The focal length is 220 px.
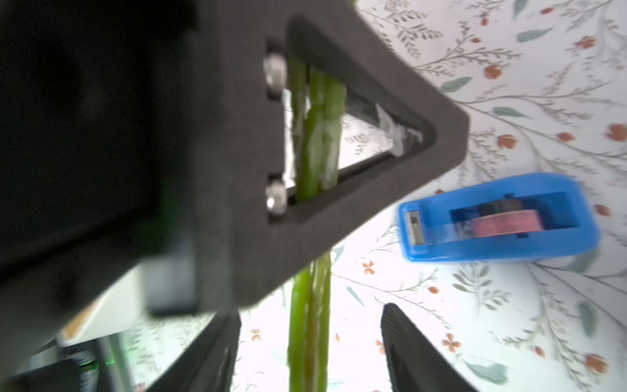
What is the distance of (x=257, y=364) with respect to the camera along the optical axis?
23.2 cm

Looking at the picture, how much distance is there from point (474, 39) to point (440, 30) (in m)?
0.037

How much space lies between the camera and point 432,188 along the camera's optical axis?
0.218 meters

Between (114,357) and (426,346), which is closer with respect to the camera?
(426,346)

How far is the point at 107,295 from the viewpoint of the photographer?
9.75 inches

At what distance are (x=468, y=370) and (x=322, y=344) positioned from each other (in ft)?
0.609

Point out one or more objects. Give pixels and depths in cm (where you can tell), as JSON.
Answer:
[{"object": "tape dispenser", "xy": [499, 217], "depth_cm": 15.1}, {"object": "clear tape strip", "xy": [399, 138]}]

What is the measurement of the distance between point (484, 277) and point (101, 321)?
40.9 centimetres

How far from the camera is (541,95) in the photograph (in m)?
0.207

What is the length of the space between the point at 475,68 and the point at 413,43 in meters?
0.076

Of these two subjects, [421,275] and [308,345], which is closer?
[308,345]

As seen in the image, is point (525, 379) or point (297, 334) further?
point (525, 379)

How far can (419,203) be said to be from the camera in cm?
19.2

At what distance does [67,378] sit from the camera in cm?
26.7

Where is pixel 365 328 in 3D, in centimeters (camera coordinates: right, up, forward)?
(5.2, -12.0, 20.7)

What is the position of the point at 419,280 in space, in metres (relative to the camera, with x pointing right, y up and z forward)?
(0.100, -0.076, 0.202)

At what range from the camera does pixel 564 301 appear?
167mm

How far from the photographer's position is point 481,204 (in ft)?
0.545
